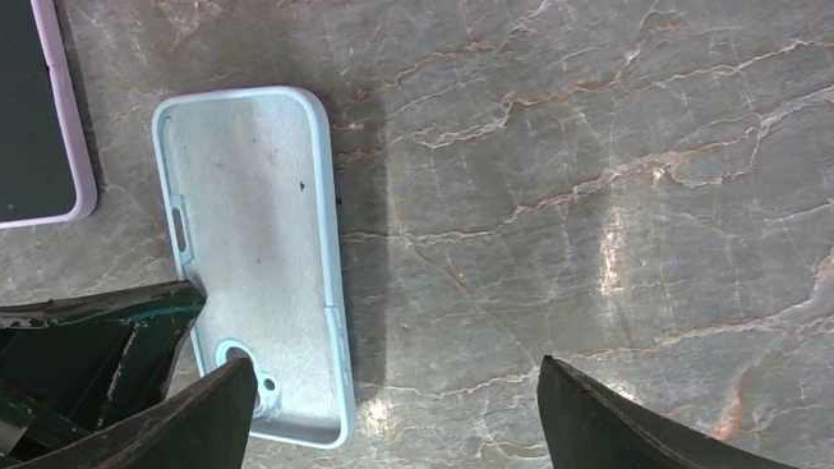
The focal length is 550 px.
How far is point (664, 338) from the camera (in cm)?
22.8
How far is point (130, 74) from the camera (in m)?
0.25
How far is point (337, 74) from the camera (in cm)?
23.0
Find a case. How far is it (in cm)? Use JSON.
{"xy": [240, 139], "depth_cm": 23.7}
